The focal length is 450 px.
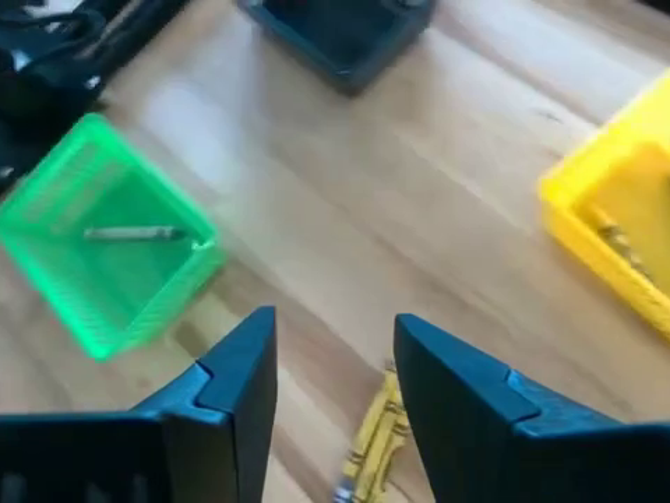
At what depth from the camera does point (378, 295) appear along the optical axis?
0.313m

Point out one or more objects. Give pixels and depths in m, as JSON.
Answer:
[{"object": "yellow bin", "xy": [659, 266], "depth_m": 0.286}]

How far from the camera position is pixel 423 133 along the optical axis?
0.339m

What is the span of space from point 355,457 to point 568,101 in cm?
28.1

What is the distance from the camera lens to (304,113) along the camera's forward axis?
359 mm

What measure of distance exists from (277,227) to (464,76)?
18.0cm

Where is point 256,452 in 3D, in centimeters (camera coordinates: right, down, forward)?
(-1.4, 3.4, 7.7)

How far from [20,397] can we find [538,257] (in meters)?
0.394

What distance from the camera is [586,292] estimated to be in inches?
11.50

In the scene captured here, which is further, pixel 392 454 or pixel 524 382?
pixel 392 454

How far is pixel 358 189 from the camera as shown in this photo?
335mm

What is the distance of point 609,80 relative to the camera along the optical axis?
326 mm

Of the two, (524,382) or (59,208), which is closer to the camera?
(524,382)

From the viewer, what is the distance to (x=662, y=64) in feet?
1.060

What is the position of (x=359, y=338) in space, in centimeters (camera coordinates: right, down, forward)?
(1.6, 5.9, 30.7)

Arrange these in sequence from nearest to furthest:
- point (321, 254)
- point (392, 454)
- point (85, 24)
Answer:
1. point (392, 454)
2. point (321, 254)
3. point (85, 24)

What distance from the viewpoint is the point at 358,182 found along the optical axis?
1.106 feet
